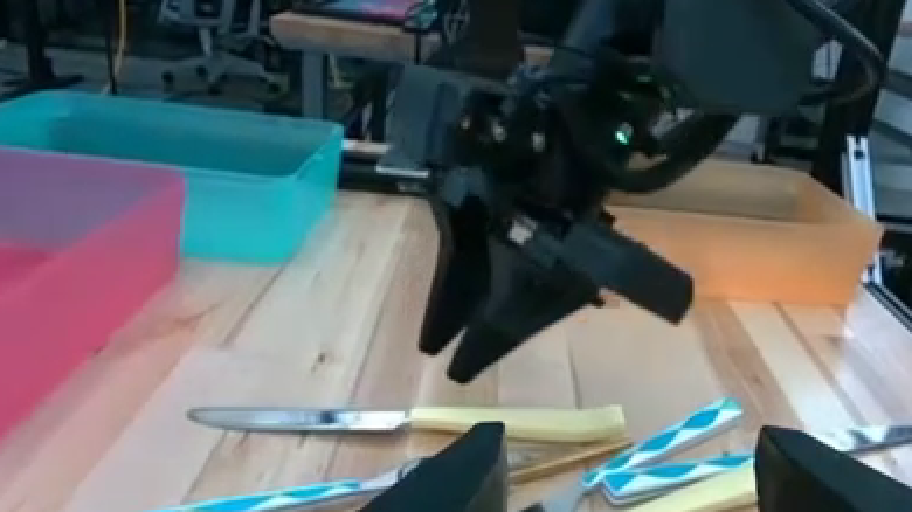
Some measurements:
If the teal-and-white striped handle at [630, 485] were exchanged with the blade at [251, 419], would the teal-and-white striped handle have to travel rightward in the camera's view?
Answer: no
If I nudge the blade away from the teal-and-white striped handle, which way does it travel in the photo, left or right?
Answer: left
